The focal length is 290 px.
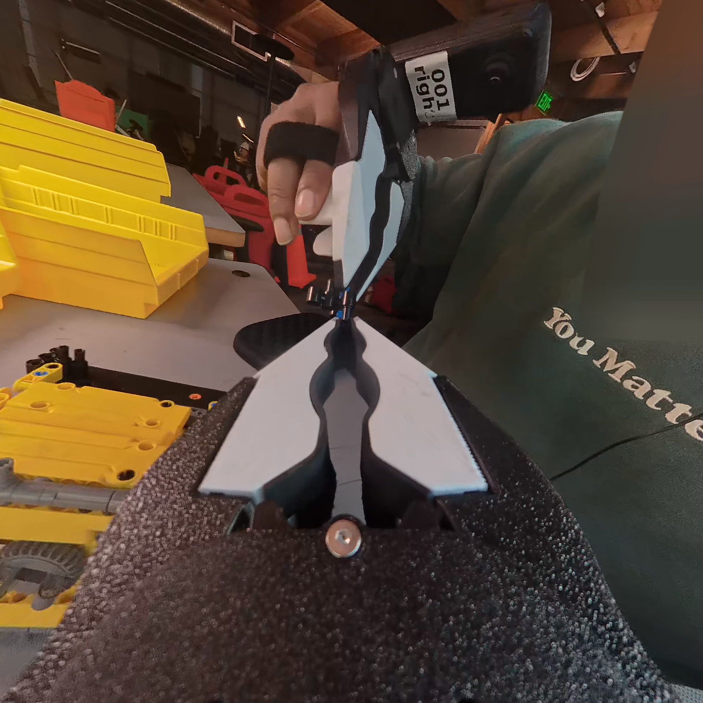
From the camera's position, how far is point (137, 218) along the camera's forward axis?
47.3 centimetres

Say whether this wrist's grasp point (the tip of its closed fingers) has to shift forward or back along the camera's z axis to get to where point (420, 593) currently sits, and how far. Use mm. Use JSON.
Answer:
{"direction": "back", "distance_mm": 107}

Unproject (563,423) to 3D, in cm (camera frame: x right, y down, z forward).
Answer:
(15.1, 5.1, 21.0)

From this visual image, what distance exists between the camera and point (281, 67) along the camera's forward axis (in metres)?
4.58

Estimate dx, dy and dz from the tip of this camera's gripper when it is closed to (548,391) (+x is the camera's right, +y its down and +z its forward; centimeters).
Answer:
(14.8, 4.5, 6.8)

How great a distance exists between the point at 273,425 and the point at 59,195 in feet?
2.01

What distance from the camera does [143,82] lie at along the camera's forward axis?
3.80 meters

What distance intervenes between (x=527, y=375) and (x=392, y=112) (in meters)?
0.21

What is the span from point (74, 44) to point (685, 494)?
6096 mm

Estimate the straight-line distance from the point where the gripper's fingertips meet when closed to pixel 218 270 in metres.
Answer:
0.52

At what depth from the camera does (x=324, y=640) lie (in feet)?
0.14

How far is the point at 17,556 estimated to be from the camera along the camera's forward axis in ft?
0.36

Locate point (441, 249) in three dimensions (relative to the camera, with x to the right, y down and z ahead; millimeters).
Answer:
(119, -135, 390)

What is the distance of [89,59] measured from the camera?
3.51 metres

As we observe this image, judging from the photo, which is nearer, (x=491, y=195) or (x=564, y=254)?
(x=564, y=254)

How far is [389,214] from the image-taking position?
189 mm

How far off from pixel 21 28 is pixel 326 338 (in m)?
5.92

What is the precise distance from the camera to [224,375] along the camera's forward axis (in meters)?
0.32

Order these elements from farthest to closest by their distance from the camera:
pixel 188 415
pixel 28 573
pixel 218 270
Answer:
pixel 218 270
pixel 188 415
pixel 28 573

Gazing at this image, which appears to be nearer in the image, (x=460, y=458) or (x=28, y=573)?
(x=460, y=458)

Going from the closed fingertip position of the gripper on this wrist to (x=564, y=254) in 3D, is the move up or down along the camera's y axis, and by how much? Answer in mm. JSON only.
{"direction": "up", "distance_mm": 65}

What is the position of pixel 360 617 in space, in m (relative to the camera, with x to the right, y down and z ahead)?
(0.001, 0.039, 0.043)

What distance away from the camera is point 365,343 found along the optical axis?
0.12m

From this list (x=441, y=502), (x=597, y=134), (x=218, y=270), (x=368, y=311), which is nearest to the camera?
(x=441, y=502)

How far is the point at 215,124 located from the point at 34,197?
547.5 centimetres

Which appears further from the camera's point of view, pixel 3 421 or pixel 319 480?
pixel 3 421

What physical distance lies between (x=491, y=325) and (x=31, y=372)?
32.4 centimetres
